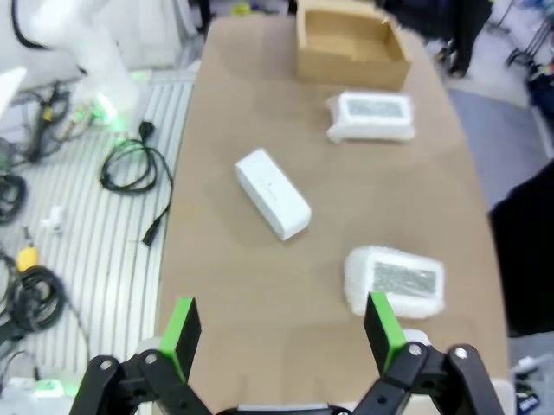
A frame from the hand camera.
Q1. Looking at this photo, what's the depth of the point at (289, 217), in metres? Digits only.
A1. 0.439

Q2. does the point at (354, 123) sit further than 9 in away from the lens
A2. Yes

